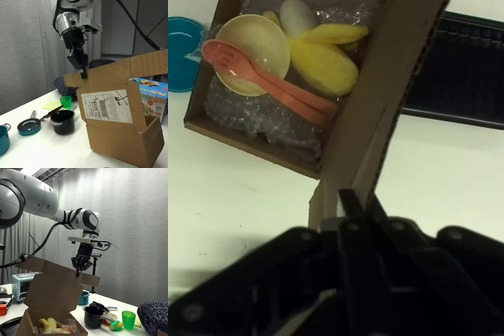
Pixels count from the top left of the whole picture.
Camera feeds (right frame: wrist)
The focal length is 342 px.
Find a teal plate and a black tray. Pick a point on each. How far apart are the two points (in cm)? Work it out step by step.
Teal plate: pixel (172, 53), depth ≈ 45.8 cm
Black tray: pixel (471, 69), depth ≈ 48.6 cm
Gap in the image plane ≈ 41.5 cm
Depth gap = 48.6 - 45.8 = 2.8 cm
Distance = √(gap in the image plane² + depth gap²) = √(41.5² + 2.8²) = 41.6 cm
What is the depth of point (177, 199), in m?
0.460
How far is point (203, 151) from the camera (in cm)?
46.4
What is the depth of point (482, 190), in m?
0.502
